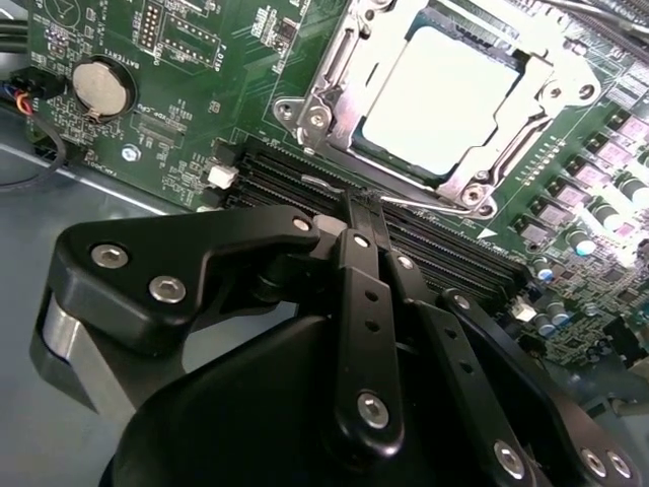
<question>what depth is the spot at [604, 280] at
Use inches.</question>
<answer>The camera is 7.5 inches from the spot at [604, 280].</answer>
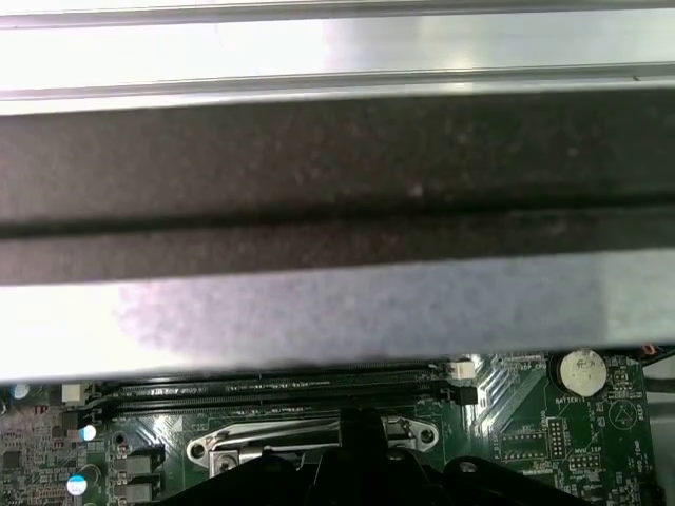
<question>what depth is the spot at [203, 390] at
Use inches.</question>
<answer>The camera is 6.7 inches from the spot at [203, 390].</answer>
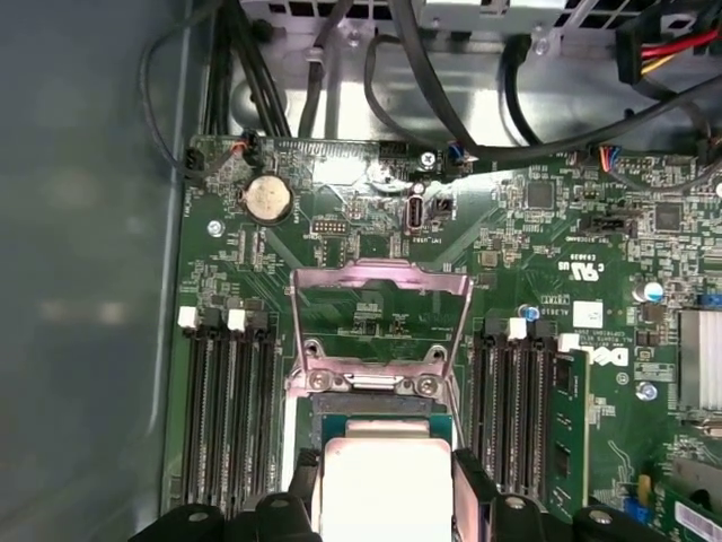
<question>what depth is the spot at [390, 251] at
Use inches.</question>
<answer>The camera is 7.9 inches from the spot at [390, 251].</answer>
